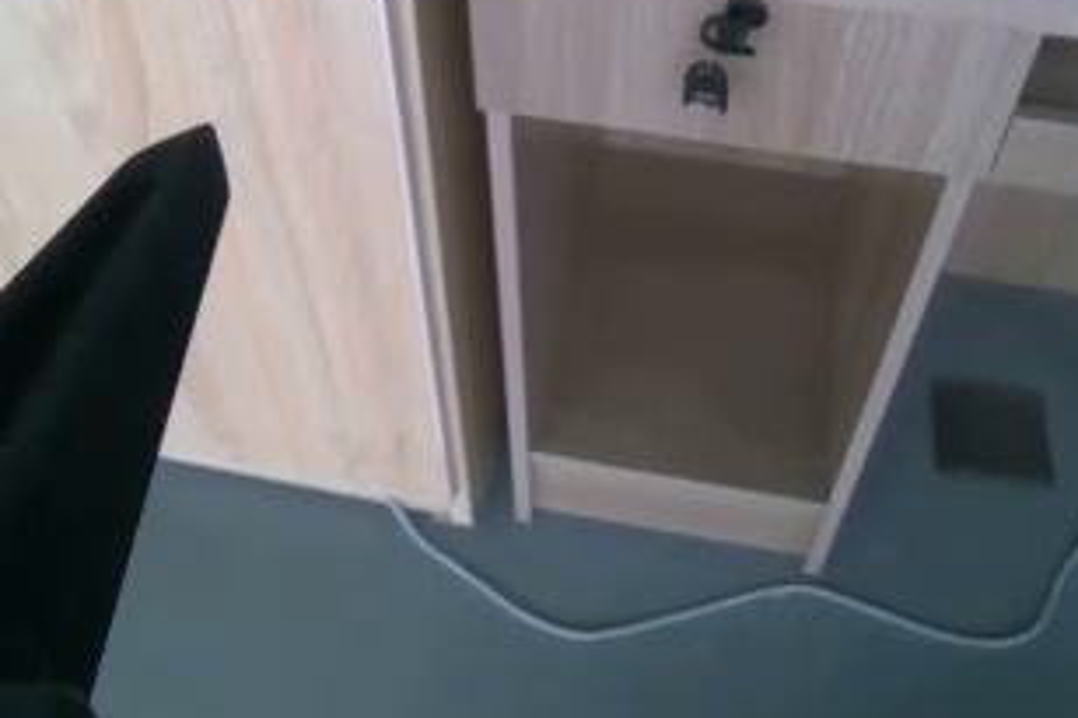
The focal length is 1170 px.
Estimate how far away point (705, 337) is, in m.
1.05
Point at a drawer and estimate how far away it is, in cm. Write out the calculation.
Location: (866, 85)
Opposite edges: (473, 38), (1011, 105)
Size in the image = sqrt((1011 - 473)^2 + (105 - 38)^2) = 542 px
Real size ≈ 28.3 cm
Distance from the camera = focal length * real size / size in the image = 1170 * 28.3 / 542 = 61.1 cm
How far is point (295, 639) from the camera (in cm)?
99.3
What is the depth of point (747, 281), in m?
1.09
